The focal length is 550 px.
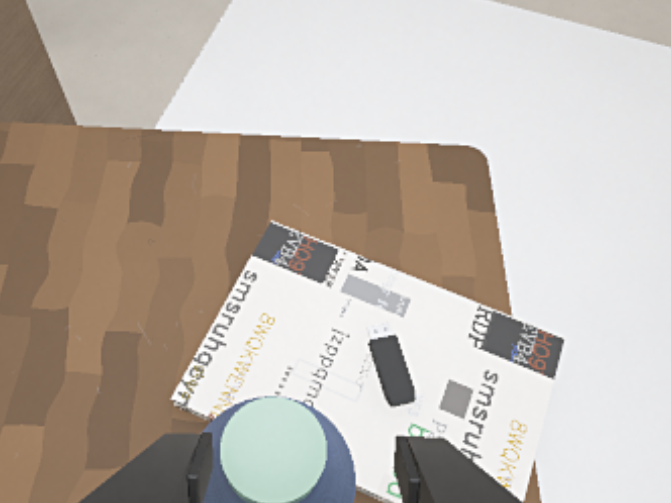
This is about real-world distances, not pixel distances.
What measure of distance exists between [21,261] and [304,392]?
0.685ft

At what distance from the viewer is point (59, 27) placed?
1786 mm

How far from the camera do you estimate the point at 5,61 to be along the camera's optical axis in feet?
2.308

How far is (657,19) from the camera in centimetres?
210.4

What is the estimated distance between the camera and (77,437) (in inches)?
11.67

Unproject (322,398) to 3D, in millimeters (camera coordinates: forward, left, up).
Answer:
(314, 9, -87)

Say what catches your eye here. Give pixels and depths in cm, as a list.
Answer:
- bottle (275, 473): 14.5 cm
- book (328, 360): 32.8 cm
- plug (391, 366): 32.3 cm

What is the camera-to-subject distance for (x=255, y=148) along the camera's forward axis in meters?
0.425

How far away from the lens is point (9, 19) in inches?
27.34

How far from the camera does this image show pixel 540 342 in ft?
1.153

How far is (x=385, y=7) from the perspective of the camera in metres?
0.527

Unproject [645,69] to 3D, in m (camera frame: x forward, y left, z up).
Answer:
(0.518, -0.259, 0.150)
